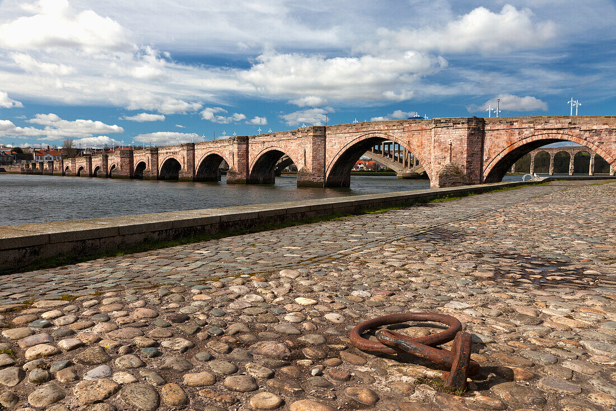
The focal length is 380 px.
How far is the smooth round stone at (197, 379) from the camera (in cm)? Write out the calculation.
Edges: (183, 381), (215, 377)
Real span ≈ 16.2 cm
Apparent span = sqrt((215 - 183)^2 + (381 - 377)^2) = 32 px
Distance from the camera = focal length * real span / apparent span = 380 * 16.2 / 32 = 192.4 cm
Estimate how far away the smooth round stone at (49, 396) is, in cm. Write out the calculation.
Edges: (28, 402), (63, 388)
Real span ≈ 16.9 cm
Apparent span = sqrt((63 - 28)^2 + (402 - 388)^2) = 38 px
Distance from the camera = focal length * real span / apparent span = 380 * 16.9 / 38 = 169.0 cm
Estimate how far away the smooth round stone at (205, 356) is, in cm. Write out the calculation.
Edges: (194, 358), (212, 355)
Real span ≈ 10.5 cm
Apparent span = sqrt((212 - 194)^2 + (358 - 355)^2) = 18 px
Distance from the camera = focal length * real span / apparent span = 380 * 10.5 / 18 = 221.7 cm
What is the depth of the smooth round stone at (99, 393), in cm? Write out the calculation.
Edges: (73, 392), (119, 386)
Real span ≈ 21.6 cm
Apparent span = sqrt((119 - 73)^2 + (392 - 386)^2) = 46 px
Distance from the camera = focal length * real span / apparent span = 380 * 21.6 / 46 = 178.4 cm
